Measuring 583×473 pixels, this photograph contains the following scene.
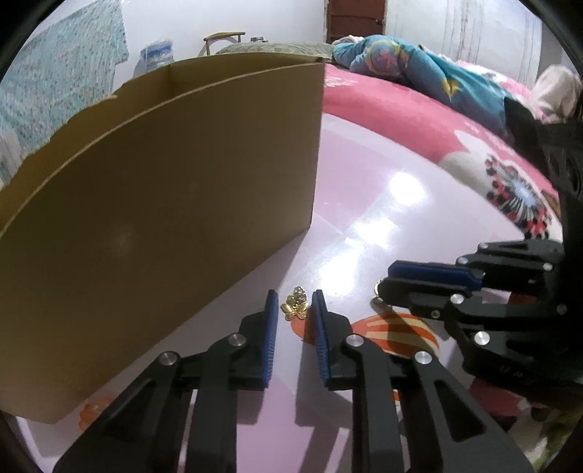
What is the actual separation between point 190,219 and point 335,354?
7.2 cm

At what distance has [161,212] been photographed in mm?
64

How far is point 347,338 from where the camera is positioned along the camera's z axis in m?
0.077

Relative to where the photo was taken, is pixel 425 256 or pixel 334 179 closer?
pixel 425 256

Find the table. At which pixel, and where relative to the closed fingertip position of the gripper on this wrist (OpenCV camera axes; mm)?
(365,203), offset (58, -68, 39)

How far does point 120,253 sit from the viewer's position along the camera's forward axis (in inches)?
2.32

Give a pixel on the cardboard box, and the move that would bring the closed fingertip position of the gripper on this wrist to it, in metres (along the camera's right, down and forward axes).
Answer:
(164, 203), offset (-0.040, -0.048, -0.068)

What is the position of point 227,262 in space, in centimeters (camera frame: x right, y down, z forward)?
(-3.3, 0.9, 11.2)

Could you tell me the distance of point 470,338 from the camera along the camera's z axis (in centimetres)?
6.5

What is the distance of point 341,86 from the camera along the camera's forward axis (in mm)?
274

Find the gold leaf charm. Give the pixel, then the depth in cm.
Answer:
[294,307], 12.5 cm

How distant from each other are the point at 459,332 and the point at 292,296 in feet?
0.304

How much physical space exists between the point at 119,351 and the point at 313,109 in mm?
153

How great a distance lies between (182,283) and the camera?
95 millimetres

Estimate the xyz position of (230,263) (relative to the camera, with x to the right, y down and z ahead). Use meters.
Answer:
(-0.032, 0.010, 0.115)

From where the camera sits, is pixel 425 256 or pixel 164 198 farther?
pixel 425 256

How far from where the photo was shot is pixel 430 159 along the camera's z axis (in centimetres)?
19.5

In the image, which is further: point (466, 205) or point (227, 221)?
point (466, 205)

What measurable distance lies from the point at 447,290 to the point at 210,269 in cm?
11.9

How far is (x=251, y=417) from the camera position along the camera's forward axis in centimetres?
8.9
